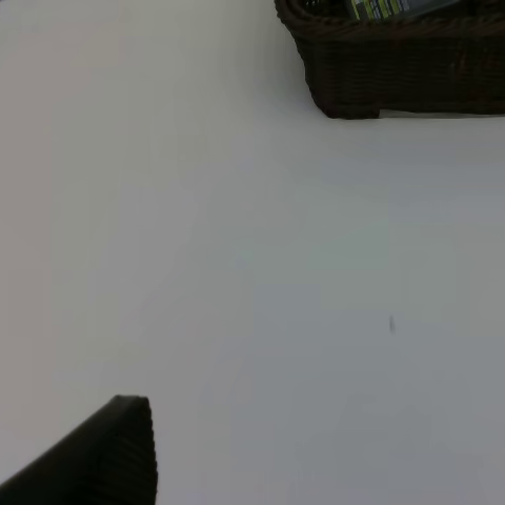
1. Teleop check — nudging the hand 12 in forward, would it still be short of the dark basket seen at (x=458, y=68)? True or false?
True
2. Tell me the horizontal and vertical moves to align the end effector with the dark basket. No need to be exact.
It needs 4 in right and 1 in up.
